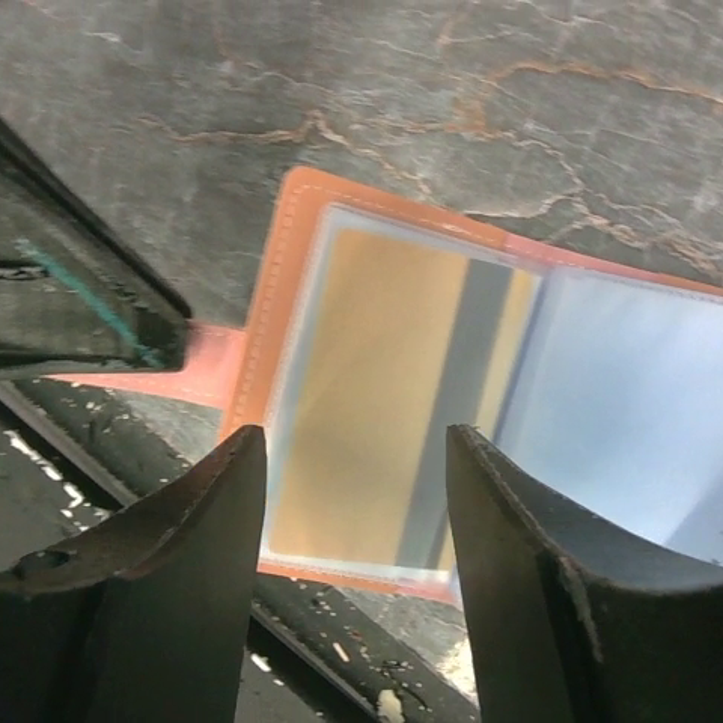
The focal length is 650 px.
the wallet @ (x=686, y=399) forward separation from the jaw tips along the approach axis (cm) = 1.3
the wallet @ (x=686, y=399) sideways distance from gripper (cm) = 8.2 to the right
